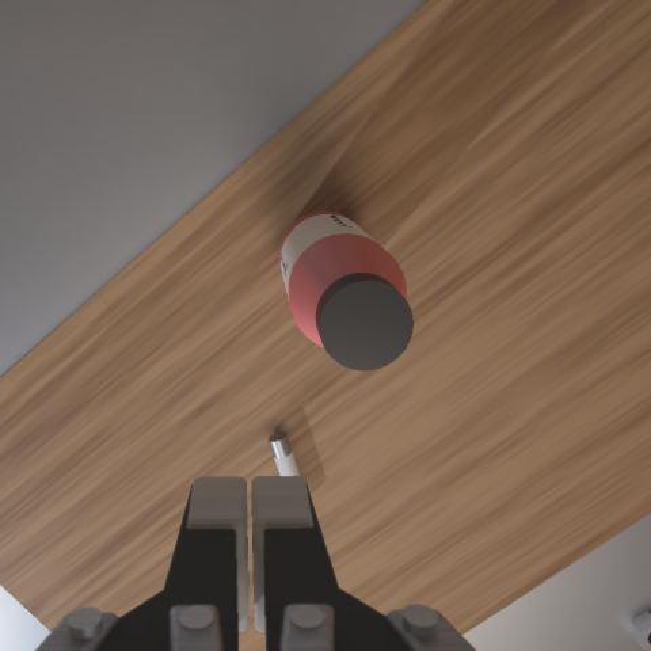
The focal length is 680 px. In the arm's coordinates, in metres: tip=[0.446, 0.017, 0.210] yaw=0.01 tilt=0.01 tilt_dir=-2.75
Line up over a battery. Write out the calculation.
Battery: at (284, 455)
Going straight down, the gripper lands at: (249, 284)
Gap right in the image ~ 0.017 m
Gap up in the image ~ -0.092 m
Image right, in the arm's axes = (cos(yaw), sin(yaw)) = (cos(0.01), sin(0.01)) = (1.000, 0.010)
Image up, in the arm's axes = (-sin(yaw), cos(yaw)) = (-0.010, 1.000)
Move = gap right * image right + gap up * image up = 0.017 * (1.000, 0.010) + (-0.092) * (-0.010, 1.000) = (0.018, -0.092) m
Target = tip + move = (0.446, 0.017) + (0.018, -0.092) = (0.464, -0.075) m
Length of the move = sqrt(0.018**2 + (-0.092)**2) = 0.094 m
Already lined up (within 0.02 m)? 0.094 >= 0.02, so no
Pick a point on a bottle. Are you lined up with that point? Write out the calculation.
Bottle: at (346, 290)
Going straight down, the gripper lands at: (249, 284)
Gap right in the image ~ 0.031 m
Gap up in the image ~ 0.027 m
Image right, in the arm's axes = (cos(yaw), sin(yaw)) = (cos(0.01), sin(0.01)) = (1.000, 0.010)
Image up, in the arm's axes = (-sin(yaw), cos(yaw)) = (-0.010, 1.000)
Move = gap right * image right + gap up * image up = 0.031 * (1.000, 0.010) + 0.027 * (-0.010, 1.000) = (0.031, 0.027) m
Target = tip + move = (0.446, 0.017) + (0.031, 0.027) = (0.477, 0.044) m
Length of the move = sqrt(0.031**2 + 0.027**2) = 0.041 m
Lined up (within 0.02 m)? 0.041 >= 0.02, so no
